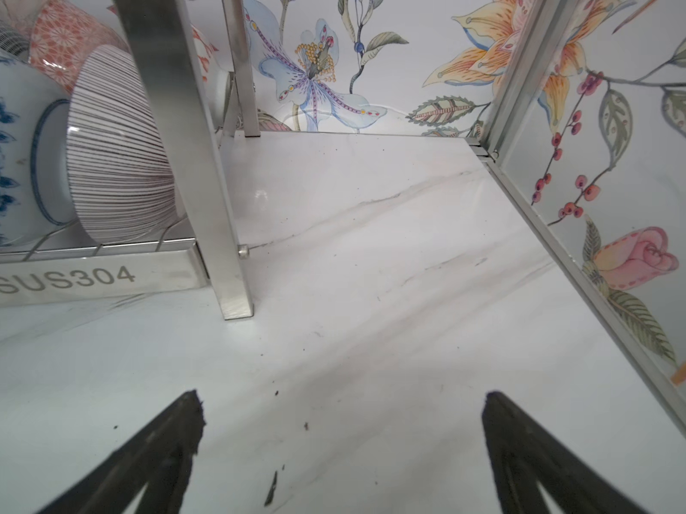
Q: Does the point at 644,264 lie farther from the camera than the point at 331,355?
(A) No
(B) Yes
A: B
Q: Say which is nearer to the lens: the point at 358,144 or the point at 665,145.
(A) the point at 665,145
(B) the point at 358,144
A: A
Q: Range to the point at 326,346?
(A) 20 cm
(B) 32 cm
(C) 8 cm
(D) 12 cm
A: A
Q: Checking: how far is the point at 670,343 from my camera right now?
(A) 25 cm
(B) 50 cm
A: A
